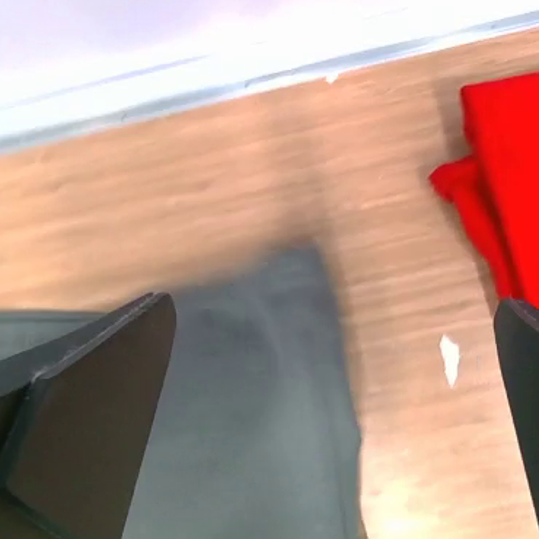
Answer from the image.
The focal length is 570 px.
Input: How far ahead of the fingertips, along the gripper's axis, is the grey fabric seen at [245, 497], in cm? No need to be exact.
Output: 2
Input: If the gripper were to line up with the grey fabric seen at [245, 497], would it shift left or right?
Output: left
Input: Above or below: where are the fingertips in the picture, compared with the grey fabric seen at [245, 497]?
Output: above
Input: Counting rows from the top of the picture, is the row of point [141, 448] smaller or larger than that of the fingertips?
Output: larger
